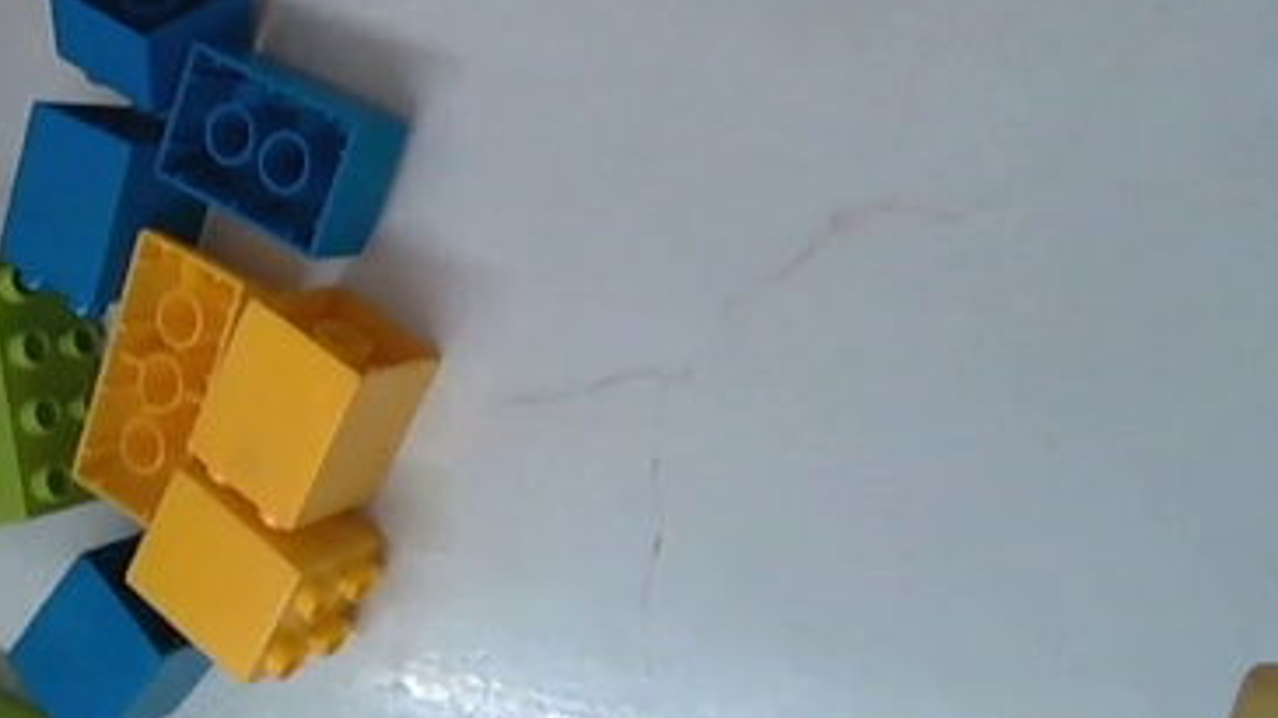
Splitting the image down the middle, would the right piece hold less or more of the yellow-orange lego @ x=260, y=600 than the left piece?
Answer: less
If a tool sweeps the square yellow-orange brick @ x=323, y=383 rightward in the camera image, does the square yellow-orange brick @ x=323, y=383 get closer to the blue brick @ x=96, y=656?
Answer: no
